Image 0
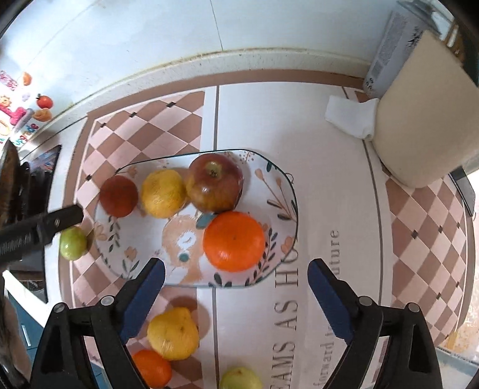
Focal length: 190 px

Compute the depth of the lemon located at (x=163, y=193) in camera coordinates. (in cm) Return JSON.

{"estimate_cm": 19.4}

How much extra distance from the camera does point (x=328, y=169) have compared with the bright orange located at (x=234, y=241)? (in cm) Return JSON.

{"estimate_cm": 6.8}

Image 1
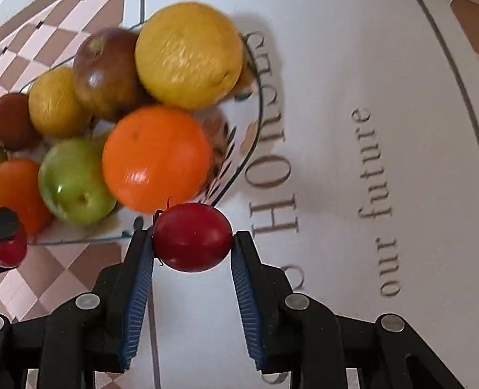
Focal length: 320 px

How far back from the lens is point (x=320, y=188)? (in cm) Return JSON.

{"estimate_cm": 18.4}

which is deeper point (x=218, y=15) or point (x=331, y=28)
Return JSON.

{"estimate": "point (x=331, y=28)"}

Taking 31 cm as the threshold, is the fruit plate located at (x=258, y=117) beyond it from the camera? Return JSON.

{"estimate": false}

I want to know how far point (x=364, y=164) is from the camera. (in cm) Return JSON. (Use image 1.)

{"estimate_cm": 17.8}

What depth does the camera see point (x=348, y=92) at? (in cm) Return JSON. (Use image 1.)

{"estimate_cm": 18.6}

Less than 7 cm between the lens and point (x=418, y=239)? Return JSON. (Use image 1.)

{"estimate": false}

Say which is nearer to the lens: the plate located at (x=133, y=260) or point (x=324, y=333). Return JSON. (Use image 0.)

{"estimate": "point (x=324, y=333)"}

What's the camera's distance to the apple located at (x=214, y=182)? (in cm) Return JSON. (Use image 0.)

{"estimate_cm": 18.3}

